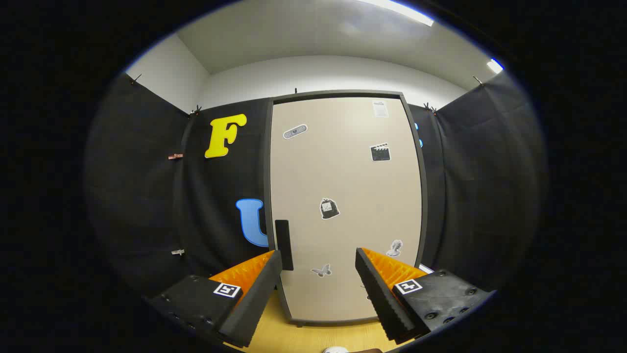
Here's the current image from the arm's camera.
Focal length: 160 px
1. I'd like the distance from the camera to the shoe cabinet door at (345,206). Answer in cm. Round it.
36cm
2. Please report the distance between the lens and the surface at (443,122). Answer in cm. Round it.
83cm
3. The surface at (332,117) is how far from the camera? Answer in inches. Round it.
15in
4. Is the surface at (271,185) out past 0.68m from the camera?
nope
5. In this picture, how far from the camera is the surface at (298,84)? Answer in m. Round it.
1.03m
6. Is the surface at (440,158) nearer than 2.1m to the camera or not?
yep
